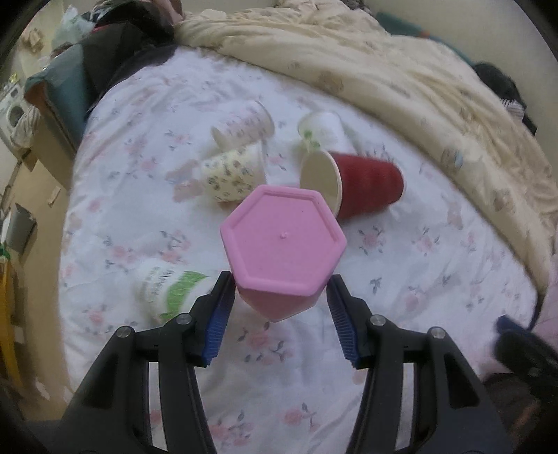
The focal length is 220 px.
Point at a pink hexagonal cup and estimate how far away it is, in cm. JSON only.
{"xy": [283, 240], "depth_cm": 8.4}
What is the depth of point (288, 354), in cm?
18.9
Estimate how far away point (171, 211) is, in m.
0.243
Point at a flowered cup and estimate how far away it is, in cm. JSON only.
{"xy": [233, 174], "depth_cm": 21.4}
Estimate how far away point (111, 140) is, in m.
0.275
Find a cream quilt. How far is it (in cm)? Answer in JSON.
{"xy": [413, 84], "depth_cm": 36.9}
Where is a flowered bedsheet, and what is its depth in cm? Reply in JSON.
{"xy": [427, 262], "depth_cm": 24.2}
